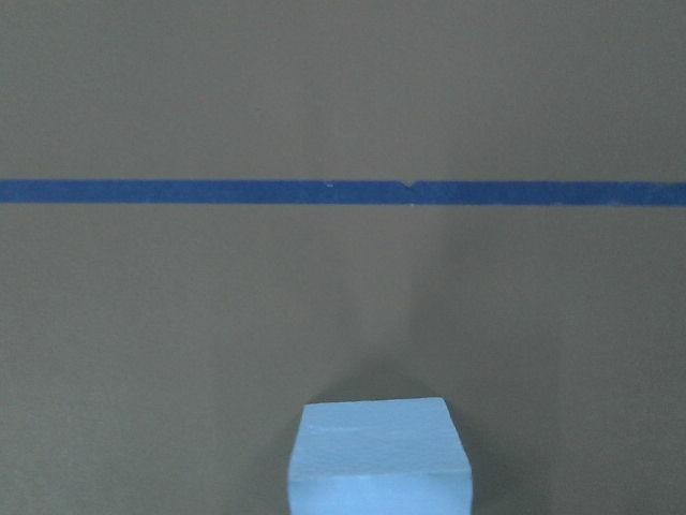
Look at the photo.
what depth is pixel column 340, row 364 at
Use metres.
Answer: ~0.217 metres
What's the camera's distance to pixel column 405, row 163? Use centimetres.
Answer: ~20.5 centimetres
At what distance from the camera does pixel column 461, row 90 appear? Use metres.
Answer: ~0.201 metres
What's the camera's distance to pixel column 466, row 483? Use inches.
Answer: ~6.2 inches
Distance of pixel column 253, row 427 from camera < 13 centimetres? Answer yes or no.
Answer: no
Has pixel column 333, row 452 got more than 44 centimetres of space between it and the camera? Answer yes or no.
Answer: no
